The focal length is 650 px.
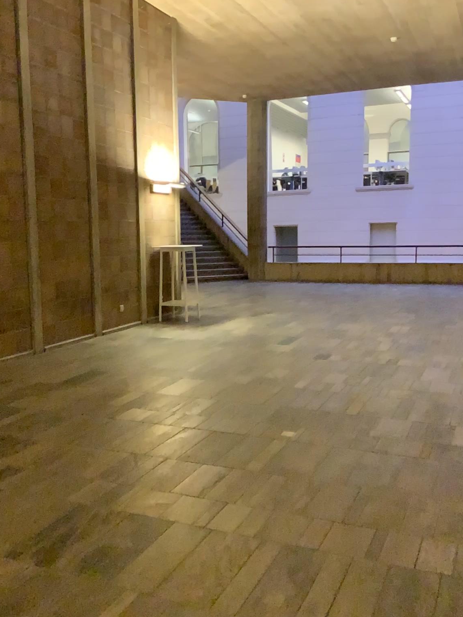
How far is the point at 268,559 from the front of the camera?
9.28 feet

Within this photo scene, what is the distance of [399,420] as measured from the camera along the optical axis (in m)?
4.65

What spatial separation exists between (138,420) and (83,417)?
429 mm

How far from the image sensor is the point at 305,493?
350 centimetres

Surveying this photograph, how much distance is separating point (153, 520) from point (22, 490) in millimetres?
849

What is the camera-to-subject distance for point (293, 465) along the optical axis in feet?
12.7

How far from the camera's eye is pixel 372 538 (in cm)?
301

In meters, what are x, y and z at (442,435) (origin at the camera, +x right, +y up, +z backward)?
(1.39, -0.84, -4.34)

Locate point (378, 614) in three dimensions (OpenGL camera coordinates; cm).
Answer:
(54, -114, -243)

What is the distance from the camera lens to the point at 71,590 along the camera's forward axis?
2578 mm

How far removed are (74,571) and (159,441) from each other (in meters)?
1.65

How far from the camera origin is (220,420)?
15.6 feet

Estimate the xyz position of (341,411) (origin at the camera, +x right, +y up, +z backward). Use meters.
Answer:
(0.83, -0.77, -4.89)

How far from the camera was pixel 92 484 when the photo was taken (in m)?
3.63

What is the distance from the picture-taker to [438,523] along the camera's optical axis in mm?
3161
